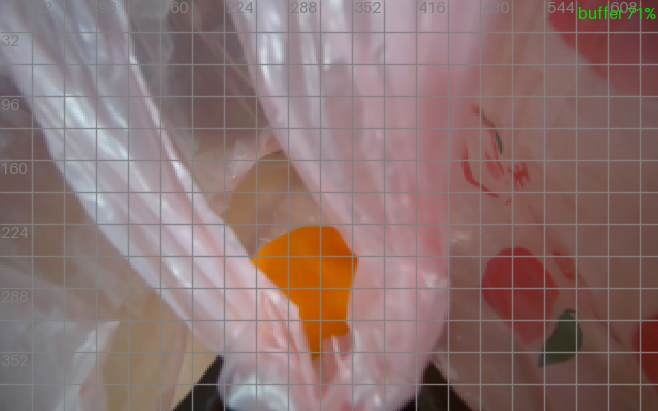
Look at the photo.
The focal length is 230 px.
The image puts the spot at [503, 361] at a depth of 14.4 cm.
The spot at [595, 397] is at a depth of 12.7 cm.
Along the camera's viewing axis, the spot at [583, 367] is 13.4 cm out.
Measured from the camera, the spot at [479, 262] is 17.8 cm away.
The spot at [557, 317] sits 14.9 cm from the camera.
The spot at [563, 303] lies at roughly 15.2 cm from the camera.
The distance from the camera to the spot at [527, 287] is 16.2 cm.
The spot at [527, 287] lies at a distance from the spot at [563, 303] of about 1.9 cm.
